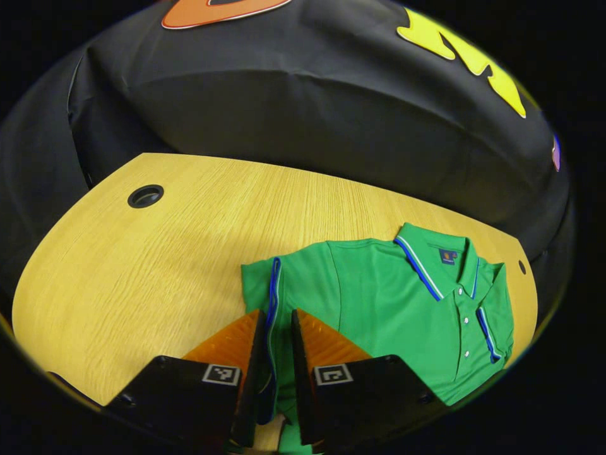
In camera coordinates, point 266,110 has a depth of 26 cm.
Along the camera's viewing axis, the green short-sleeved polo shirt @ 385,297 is 17 cm out.
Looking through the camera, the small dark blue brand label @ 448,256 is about 24 cm away.
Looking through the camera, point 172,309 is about 12 cm away.
